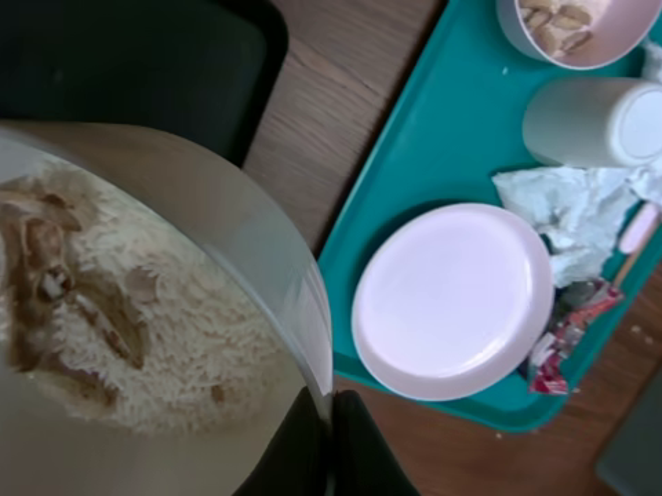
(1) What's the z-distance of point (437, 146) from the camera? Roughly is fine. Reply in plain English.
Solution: The distance between the lens and point (437, 146) is 36 cm.
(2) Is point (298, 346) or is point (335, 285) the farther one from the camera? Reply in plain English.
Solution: Of point (298, 346) and point (335, 285), the one farther from the camera is point (335, 285).
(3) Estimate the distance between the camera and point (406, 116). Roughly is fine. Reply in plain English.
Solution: The scene depth at point (406, 116) is 35 cm.
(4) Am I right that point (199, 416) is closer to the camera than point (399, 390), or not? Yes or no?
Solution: yes
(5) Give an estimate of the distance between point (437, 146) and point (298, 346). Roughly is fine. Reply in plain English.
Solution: The direct distance between point (437, 146) and point (298, 346) works out to 32 cm.
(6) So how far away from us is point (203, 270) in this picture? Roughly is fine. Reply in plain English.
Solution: The estimated depth of point (203, 270) from the camera is 12 cm.
